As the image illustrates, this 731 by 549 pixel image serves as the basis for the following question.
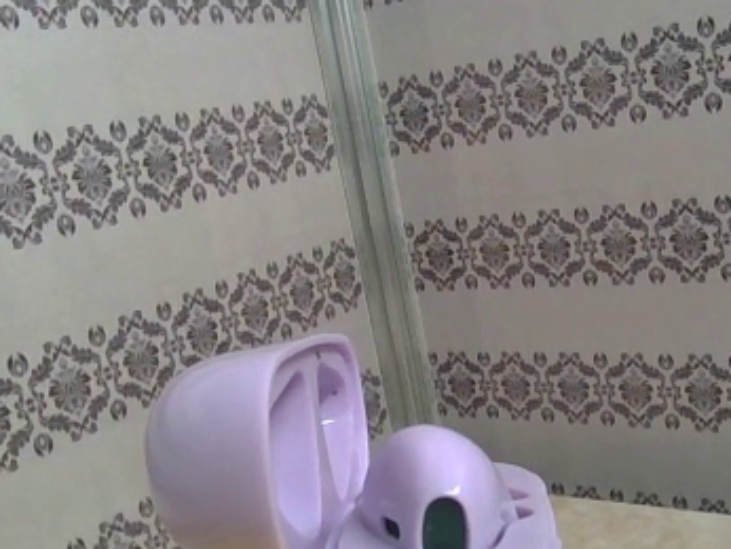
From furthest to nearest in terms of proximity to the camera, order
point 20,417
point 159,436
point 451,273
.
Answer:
point 451,273, point 20,417, point 159,436

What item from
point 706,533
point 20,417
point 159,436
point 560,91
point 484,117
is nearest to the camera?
point 159,436

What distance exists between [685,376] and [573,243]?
14.8 centimetres

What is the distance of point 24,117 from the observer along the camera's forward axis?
0.560 metres

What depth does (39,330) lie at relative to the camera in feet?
1.839

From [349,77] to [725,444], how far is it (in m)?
0.468

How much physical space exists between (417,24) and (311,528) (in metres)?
0.717

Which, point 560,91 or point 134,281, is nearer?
point 134,281

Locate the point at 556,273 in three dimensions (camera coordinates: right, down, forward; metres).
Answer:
(0.171, -0.001, 0.729)

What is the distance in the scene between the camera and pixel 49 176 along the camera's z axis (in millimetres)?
572

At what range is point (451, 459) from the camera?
7.3 centimetres

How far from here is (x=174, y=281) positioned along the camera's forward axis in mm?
647

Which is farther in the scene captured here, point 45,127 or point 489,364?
point 489,364

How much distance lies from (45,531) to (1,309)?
14.8 centimetres

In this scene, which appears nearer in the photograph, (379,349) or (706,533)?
(706,533)

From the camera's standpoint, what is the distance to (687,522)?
0.615 meters

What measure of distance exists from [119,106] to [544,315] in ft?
1.295

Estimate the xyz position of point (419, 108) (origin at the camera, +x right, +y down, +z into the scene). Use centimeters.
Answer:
(5.1, -15.1, 77.0)

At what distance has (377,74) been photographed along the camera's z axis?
78.8cm

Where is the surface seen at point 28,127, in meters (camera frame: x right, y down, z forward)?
(-0.217, -0.094, 0.562)

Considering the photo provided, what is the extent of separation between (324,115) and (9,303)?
34.9 centimetres

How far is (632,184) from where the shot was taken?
26.25 inches

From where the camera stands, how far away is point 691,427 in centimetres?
68.7
